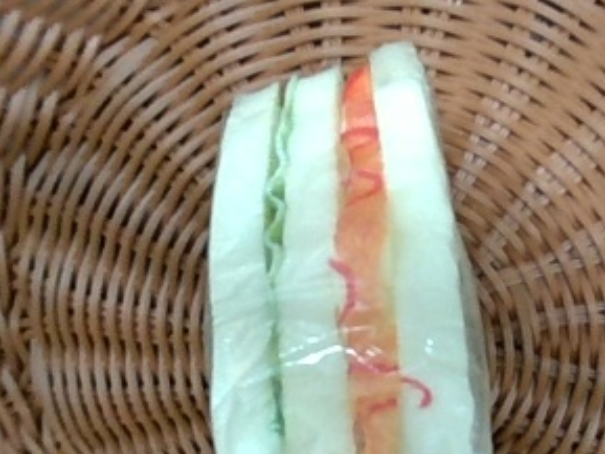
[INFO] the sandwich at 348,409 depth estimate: 14.4 centimetres.
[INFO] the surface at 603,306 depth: 20.9 centimetres.
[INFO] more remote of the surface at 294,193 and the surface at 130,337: The surface at 130,337.
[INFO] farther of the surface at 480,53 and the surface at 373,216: The surface at 480,53.
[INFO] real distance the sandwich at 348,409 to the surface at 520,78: 11.0 centimetres.
